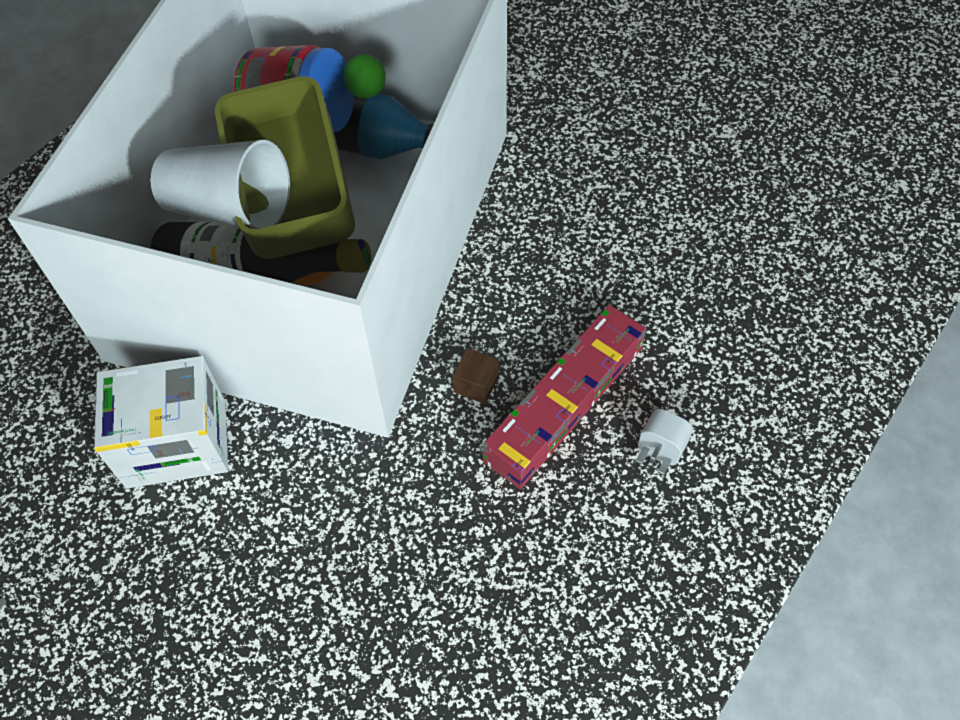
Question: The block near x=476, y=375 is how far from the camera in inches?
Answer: The camera is 36.2 in from the block near x=476, y=375.

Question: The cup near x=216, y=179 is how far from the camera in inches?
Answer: The camera is 32.6 in from the cup near x=216, y=179.

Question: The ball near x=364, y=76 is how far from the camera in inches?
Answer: The camera is 38.4 in from the ball near x=364, y=76.

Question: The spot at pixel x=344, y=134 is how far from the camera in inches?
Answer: The camera is 41.7 in from the spot at pixel x=344, y=134.

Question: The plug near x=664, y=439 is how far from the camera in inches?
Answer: The camera is 34.2 in from the plug near x=664, y=439.

